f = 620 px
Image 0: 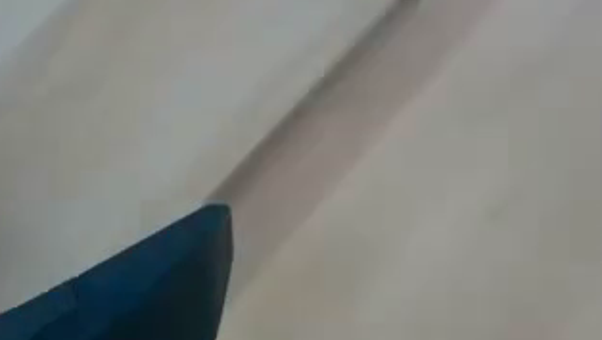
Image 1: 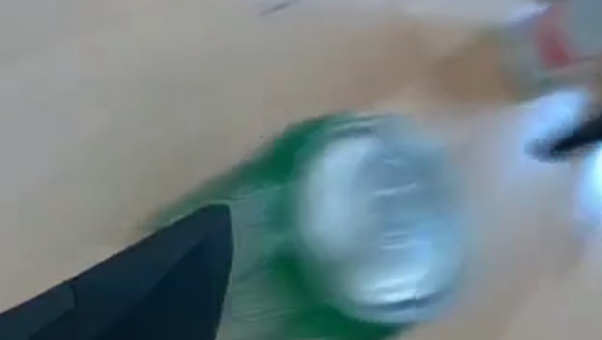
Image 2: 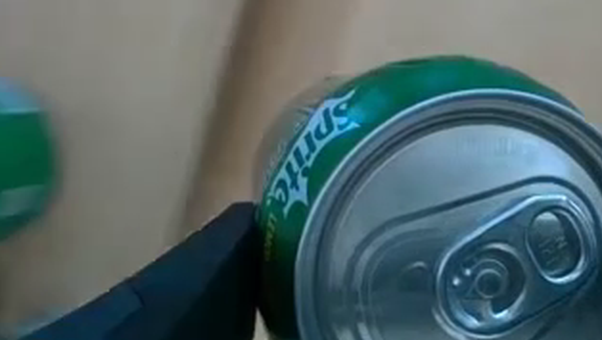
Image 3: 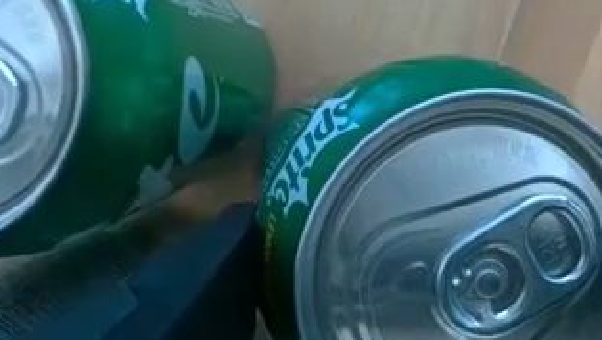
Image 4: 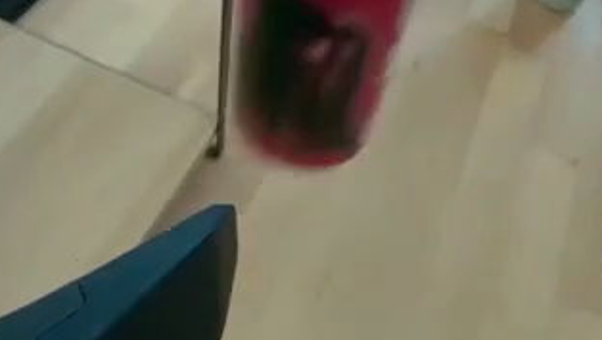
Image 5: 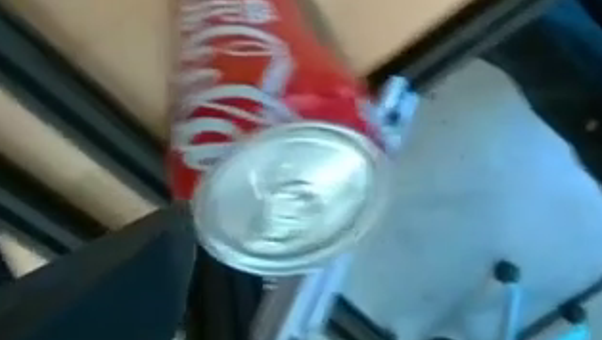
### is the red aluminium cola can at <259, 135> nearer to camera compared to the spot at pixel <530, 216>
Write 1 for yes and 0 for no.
1

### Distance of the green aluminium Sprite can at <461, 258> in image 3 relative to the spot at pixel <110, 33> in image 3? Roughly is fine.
Straight line: 0.07 m.

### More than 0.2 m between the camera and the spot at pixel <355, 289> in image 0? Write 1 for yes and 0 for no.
1

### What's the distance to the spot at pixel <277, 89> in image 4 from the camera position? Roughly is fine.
About 0.23 m.

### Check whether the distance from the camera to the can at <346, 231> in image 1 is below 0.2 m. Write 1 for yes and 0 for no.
1

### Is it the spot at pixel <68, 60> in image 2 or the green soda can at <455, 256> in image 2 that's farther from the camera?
The spot at pixel <68, 60> in image 2 is the farther one.

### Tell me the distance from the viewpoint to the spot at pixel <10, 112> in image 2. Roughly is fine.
Around 0.25 m.

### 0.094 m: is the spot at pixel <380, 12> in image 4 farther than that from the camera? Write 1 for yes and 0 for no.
1

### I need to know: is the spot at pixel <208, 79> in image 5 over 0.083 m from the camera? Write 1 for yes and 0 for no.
1

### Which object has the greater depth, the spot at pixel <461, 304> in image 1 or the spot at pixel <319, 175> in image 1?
The more distant is the spot at pixel <461, 304> in image 1.

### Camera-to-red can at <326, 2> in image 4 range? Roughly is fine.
I'd say 0.20 m.

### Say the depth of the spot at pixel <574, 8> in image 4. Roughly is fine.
Close to 0.61 m.

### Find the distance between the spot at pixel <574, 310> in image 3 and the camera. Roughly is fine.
It's 0.08 m away.

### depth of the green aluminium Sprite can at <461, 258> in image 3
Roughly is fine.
The green aluminium Sprite can at <461, 258> in image 3 sits about 0.08 m away.

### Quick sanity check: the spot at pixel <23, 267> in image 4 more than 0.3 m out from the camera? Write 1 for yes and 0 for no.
1

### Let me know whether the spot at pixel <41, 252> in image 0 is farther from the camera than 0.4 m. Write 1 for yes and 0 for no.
0

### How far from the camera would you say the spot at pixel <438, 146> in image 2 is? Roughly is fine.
Somewhere near 0.08 m.

